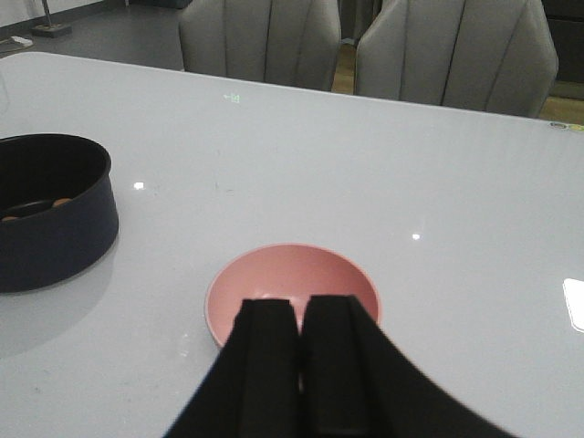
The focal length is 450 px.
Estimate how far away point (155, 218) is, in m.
0.524
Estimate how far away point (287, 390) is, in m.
0.077
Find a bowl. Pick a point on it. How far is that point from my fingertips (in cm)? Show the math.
Where the fingertips would meet: at (300, 331), depth ~ 11.7 cm
Bowl: at (293, 273), depth ~ 40.4 cm
Ahead = object depth - fingertip depth = 40.4 - 11.7 = 28.7 cm
Right of the fingertips ~ 0.1 cm
Down from the fingertips ~ 2.6 cm
Straight-line distance = sqrt(ahead**2 + right**2 + down**2) = sqrt(28.7**2 + 0.1**2 + 2.6**2) = 28.8 cm
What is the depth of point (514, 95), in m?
1.097
